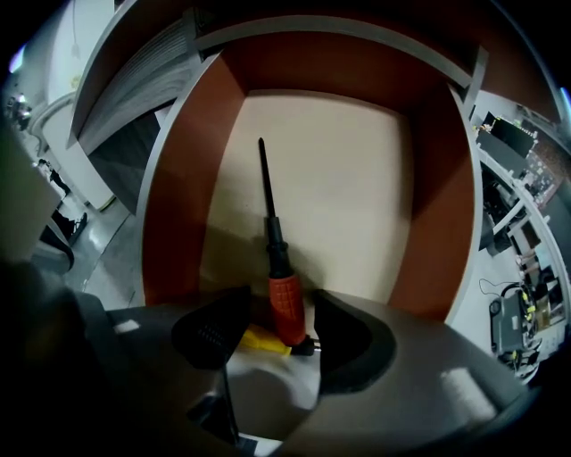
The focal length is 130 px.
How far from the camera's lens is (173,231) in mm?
80

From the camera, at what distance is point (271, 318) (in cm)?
10.3

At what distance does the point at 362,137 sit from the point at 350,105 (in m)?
0.036

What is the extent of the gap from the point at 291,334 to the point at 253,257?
0.240ft

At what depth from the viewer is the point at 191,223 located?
0.311ft

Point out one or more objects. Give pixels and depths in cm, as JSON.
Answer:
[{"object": "open drawer", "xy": [183, 178], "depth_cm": 7.8}, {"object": "screwdriver", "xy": [284, 303], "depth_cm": 8.8}]

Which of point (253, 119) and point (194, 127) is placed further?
point (253, 119)

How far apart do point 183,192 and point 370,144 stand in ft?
0.500

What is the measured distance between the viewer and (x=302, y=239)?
0.334ft

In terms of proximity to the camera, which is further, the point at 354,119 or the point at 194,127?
the point at 354,119

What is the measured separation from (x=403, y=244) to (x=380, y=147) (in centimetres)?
8.4

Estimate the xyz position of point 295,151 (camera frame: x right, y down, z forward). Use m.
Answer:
(0.010, -0.058, 0.101)

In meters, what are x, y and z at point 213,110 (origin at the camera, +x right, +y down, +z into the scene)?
(-0.055, -0.090, 0.081)

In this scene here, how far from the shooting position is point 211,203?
0.360 feet

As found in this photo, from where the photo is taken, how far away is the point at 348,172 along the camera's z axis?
9.7cm

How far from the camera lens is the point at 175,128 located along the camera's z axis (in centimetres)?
5.9

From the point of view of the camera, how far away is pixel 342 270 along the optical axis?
0.098m
